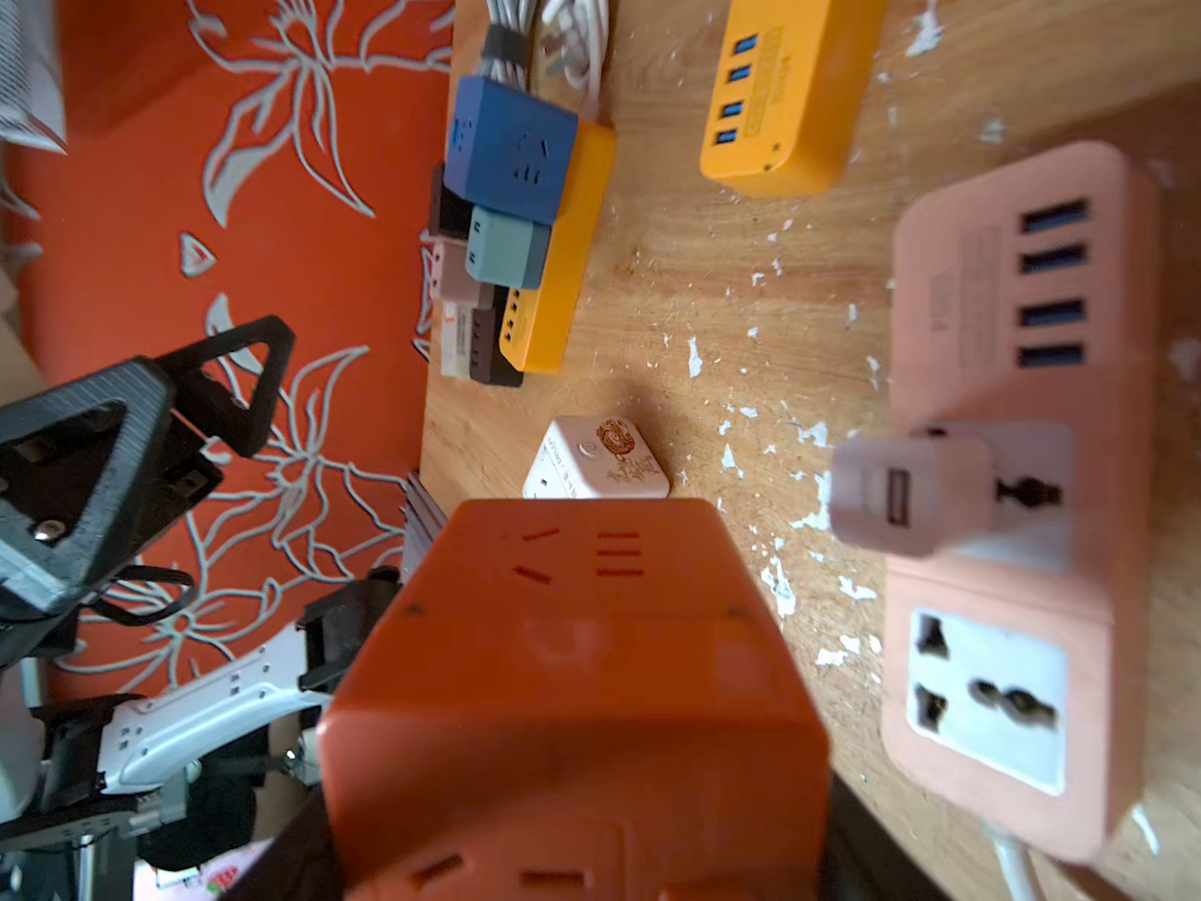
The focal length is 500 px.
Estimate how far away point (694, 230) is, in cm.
26.3
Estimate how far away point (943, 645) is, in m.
0.143
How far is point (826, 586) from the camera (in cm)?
20.2
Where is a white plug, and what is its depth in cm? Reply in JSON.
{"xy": [914, 489], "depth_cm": 11.6}
